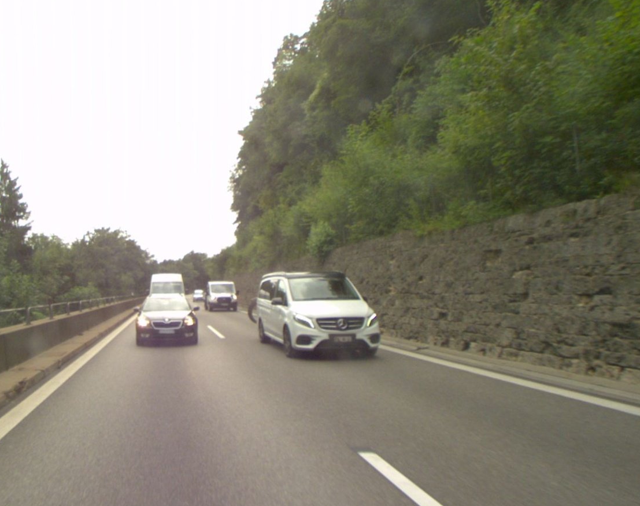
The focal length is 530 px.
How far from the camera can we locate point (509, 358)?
1098 centimetres

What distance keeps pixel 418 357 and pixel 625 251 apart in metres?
4.57

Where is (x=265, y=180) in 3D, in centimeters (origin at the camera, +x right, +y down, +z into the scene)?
(-852, -1038, 7768)

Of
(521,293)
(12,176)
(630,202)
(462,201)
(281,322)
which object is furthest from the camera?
(12,176)

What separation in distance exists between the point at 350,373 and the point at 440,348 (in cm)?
368

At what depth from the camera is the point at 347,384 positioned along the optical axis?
9.19 m

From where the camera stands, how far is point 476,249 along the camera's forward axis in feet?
43.5

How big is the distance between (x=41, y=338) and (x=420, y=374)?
26.7ft

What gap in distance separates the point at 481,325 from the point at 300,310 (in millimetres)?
3839

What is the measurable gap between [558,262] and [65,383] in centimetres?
894

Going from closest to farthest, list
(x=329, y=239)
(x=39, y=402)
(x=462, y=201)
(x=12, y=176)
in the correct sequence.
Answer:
(x=39, y=402), (x=462, y=201), (x=329, y=239), (x=12, y=176)

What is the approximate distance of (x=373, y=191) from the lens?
65.5 ft

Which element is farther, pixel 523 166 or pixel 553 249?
pixel 523 166

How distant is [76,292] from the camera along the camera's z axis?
132 ft

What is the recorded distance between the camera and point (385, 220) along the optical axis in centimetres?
1916

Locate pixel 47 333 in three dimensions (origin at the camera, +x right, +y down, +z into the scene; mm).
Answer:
(-6669, 1963, 11645)

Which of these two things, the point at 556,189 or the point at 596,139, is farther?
the point at 556,189

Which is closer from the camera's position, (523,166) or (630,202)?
(630,202)

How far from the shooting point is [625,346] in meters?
8.83

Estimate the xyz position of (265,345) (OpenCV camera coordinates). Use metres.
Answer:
(-1.63, 2.61, 14.91)

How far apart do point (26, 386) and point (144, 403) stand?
2281mm

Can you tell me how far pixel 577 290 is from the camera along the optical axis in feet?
33.1

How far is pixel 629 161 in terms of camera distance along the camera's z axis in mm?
10312
